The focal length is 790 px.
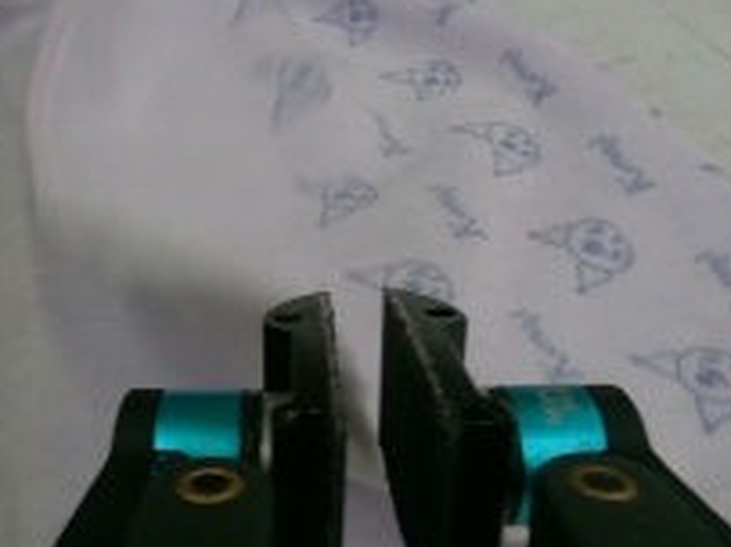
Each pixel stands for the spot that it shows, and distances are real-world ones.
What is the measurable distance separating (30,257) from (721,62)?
26.0 centimetres

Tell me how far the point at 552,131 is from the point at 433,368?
191mm

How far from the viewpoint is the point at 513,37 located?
0.29 m

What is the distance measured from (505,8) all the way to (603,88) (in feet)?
0.30

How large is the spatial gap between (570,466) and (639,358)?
0.14m

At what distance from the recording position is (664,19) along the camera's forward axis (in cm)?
33.4

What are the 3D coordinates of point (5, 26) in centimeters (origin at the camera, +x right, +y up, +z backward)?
(-16.0, 10.9, -33.8)

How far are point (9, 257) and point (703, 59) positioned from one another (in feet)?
0.86

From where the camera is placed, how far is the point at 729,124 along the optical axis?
11.35 inches

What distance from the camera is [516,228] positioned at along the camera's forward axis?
0.23 metres

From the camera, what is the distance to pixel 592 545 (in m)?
0.06

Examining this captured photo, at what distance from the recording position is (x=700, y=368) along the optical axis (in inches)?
7.92

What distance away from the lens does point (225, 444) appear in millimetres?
81

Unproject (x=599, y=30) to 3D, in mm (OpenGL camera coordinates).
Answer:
(91, 96, -330)

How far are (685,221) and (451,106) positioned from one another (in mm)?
85

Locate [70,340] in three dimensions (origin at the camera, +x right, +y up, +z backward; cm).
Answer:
(-8.9, -2.0, -22.6)

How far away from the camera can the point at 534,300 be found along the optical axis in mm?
215

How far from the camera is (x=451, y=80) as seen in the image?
0.940 feet
